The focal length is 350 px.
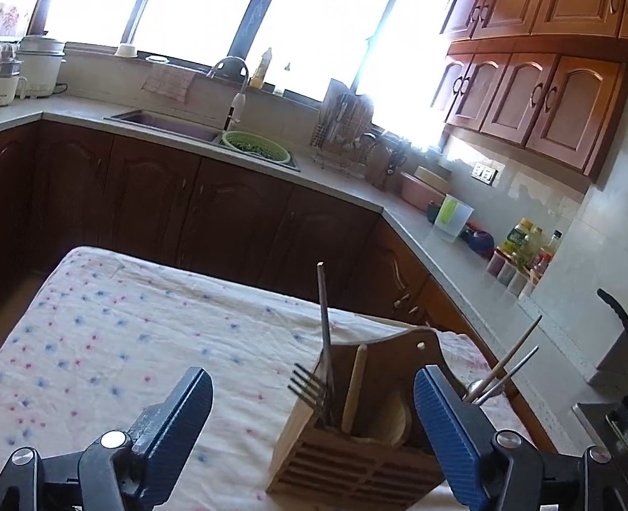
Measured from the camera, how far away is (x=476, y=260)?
1.233 m

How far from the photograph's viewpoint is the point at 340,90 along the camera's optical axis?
1507mm

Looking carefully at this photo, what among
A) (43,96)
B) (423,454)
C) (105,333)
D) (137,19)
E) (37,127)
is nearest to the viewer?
(423,454)

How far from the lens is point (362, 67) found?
5.714 ft

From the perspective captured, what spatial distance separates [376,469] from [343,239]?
1172 millimetres

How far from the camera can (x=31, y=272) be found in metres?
1.194

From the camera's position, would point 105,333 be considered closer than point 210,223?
Yes

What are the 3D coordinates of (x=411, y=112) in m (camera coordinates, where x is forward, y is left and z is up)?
(1.875, -0.574, 0.851)

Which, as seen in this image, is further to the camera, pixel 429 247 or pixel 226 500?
pixel 429 247

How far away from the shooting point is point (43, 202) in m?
1.093

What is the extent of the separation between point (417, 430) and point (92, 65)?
2.013 meters

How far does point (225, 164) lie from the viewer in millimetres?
1186

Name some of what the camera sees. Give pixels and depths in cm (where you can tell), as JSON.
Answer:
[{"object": "flowered tablecloth", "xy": [102, 361], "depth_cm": 31.4}, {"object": "dish rack", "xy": [342, 135], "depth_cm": 153.8}, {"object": "slatted wooden utensil holder", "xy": [353, 465], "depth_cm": 23.6}, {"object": "wooden handle", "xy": [356, 383], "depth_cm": 24.1}, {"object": "metal fork", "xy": [308, 389]}, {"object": "green colander", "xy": [255, 144], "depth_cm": 140.9}]

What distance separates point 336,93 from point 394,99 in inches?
20.83

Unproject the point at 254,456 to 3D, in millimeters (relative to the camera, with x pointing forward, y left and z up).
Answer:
(293, 58, -195)

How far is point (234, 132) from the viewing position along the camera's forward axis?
141.8 centimetres

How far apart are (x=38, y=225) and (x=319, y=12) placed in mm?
1759

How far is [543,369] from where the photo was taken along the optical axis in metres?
0.599
